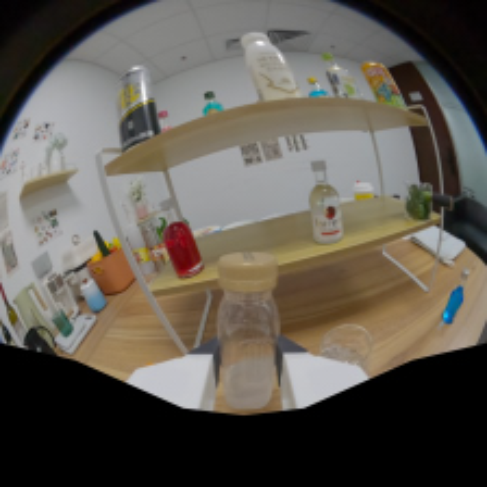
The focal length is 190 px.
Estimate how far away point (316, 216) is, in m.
0.207
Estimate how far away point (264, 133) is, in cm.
26.6
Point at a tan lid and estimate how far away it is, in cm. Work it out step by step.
Position in the image: (242, 270)
Opposite edges: (218, 272), (277, 272)
Size in the image = 277 − 218 = 59 px
True size ≈ 3.0 cm
Distance from the camera = focal length × true size / size in the image = 190 × 3.0 / 59 = 9.7 cm
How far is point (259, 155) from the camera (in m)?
1.822
